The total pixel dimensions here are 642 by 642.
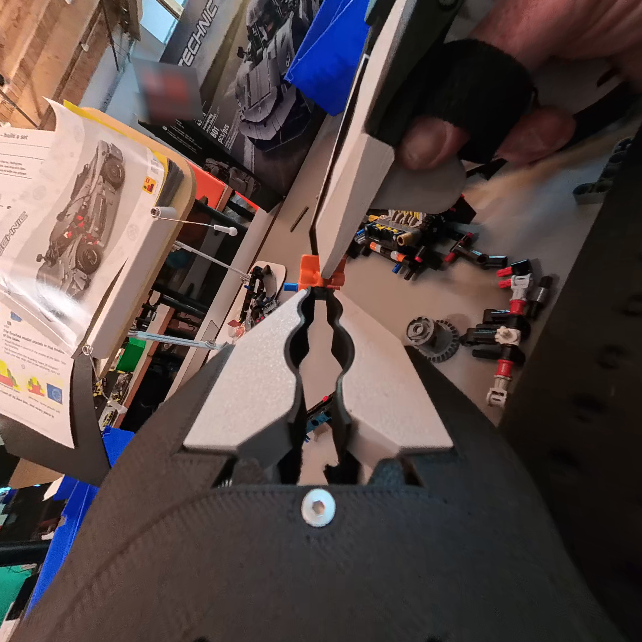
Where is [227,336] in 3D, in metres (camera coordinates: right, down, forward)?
(-0.169, 0.028, 0.489)

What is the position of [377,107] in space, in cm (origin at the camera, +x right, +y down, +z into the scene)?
(1.9, -7.2, 9.0)

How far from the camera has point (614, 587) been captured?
0.08 m

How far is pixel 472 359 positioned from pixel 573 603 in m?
0.13

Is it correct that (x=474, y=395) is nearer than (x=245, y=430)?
No

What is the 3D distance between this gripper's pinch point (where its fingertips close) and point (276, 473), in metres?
0.16

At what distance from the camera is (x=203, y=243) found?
1.31 meters

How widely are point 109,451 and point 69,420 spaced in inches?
6.24

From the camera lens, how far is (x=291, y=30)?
0.48m

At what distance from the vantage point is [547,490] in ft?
0.33

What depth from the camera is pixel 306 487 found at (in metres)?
0.05

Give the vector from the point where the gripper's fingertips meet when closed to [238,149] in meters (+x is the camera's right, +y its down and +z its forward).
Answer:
(-0.150, -0.296, 0.337)

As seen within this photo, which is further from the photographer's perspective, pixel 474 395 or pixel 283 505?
pixel 474 395

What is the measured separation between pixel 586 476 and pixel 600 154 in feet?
0.55

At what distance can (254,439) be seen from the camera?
0.212 feet

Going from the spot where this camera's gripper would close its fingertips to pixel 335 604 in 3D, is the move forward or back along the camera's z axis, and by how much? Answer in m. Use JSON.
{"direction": "back", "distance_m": 0.113}

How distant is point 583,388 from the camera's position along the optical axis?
0.341 feet

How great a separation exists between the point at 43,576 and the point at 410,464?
2.422 ft

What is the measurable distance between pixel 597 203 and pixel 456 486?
17.3 centimetres

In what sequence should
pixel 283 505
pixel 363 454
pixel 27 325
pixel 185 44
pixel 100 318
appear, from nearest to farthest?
pixel 283 505 < pixel 363 454 < pixel 100 318 < pixel 27 325 < pixel 185 44

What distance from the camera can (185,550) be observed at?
0.145 ft

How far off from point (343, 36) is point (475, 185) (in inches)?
11.55

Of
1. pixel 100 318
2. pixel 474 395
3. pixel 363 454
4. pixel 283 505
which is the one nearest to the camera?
pixel 283 505

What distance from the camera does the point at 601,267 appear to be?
0.375ft

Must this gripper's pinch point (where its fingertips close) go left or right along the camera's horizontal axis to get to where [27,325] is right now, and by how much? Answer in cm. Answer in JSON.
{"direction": "left", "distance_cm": 41.2}

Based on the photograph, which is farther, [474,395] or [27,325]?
[27,325]

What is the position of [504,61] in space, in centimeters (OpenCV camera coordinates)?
(5.7, -8.0, 8.3)
